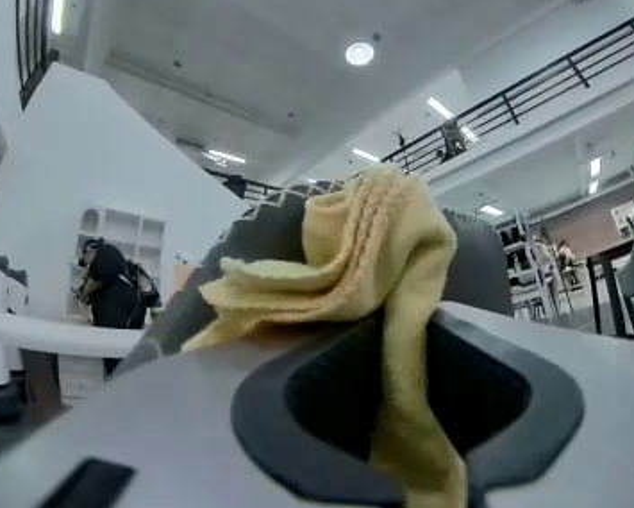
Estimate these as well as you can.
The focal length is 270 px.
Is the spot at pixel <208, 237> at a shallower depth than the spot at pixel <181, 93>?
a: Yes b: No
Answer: a
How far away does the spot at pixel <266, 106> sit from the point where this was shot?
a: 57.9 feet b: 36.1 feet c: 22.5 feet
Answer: c
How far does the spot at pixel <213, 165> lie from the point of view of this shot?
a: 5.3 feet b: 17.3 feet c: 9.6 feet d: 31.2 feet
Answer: d
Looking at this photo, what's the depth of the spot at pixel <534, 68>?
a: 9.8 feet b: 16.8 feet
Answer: a
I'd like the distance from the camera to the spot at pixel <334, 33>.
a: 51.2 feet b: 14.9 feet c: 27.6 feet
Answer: b
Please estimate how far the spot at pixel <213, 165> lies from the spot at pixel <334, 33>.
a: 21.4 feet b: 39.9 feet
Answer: a
